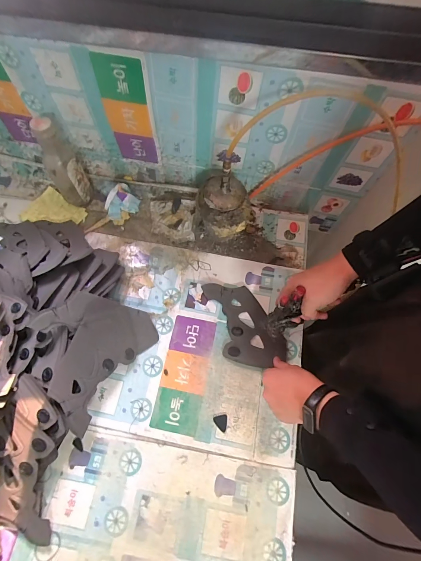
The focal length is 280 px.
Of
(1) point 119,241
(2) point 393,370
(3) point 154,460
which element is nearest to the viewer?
(2) point 393,370

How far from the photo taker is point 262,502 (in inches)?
18.55

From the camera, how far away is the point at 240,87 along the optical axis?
1.509ft

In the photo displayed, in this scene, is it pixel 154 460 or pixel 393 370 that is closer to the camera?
pixel 393 370

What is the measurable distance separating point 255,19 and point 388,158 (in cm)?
33.9

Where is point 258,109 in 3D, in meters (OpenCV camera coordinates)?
(0.084, -0.300, 0.489)

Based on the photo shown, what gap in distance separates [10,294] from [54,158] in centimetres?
29.1

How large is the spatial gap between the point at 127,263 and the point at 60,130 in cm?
32.8

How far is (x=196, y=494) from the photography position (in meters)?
0.479

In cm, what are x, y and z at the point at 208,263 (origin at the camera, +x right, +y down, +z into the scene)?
(-0.6, -3.8, 64.3)

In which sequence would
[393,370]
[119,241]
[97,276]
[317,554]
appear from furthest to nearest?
[317,554], [119,241], [97,276], [393,370]

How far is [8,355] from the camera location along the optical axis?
484 mm

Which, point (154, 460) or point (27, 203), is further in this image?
point (27, 203)

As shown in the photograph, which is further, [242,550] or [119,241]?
[119,241]

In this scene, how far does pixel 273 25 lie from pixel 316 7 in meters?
0.055

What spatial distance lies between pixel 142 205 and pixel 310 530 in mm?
1320

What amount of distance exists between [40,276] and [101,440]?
32.8 centimetres

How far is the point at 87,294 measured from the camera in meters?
0.539

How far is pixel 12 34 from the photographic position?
46.0cm

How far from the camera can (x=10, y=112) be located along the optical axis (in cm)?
60.0

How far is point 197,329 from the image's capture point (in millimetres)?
584

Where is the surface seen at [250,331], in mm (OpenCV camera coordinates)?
(82, 105, 578)

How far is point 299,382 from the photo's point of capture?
0.434 m
